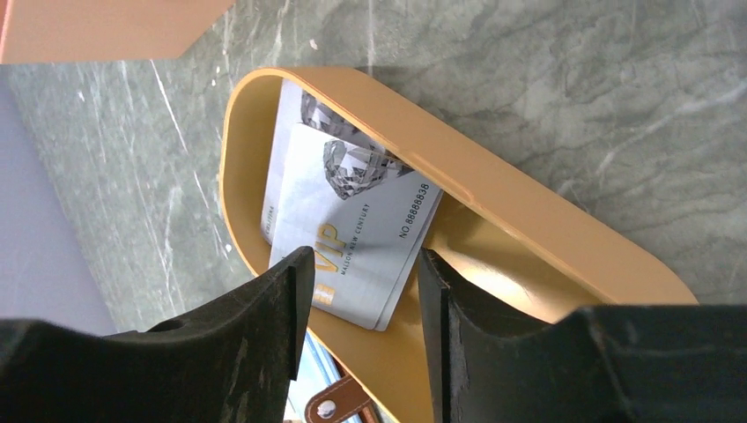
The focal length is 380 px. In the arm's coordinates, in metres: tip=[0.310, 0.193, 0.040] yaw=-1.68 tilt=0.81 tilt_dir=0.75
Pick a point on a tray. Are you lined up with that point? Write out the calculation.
Tray: pixel (582, 270)
Going straight down, the gripper lands at: (373, 253)
Error right in the image ≈ 0.076 m
Error up in the image ≈ 0.026 m (measured in the arm's xy plane; from this camera angle, the point appears below the landing spot)
Image right, in the arm's axes = (cos(yaw), sin(yaw)) = (cos(-1.68), sin(-1.68)) = (-0.109, -0.994)
Image up, in the arm's axes = (-sin(yaw), cos(yaw)) = (0.994, -0.109)
Move = error right × image right + error up × image up = 0.076 × (-0.109, -0.994) + 0.026 × (0.994, -0.109) = (0.018, -0.078) m
New position = tip + move = (0.310, 0.193) + (0.018, -0.078) = (0.328, 0.115) m
Distance to move = √(0.018² + (-0.078)²) = 0.080 m
Lined up (within 0.02 m)? 0.080 ≥ 0.02, so no
